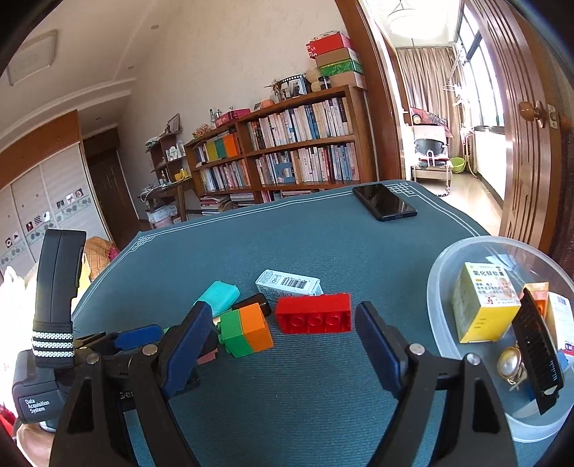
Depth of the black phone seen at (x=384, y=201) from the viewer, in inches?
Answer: about 14.8 in
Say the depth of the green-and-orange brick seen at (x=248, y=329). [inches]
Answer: about 6.7 in
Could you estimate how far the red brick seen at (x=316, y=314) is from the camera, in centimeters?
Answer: about 17.6 cm
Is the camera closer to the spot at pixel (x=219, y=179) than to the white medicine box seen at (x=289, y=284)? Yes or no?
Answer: no
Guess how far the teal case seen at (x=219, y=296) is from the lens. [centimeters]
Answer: about 23.6 cm
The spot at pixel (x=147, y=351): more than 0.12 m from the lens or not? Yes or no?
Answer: no
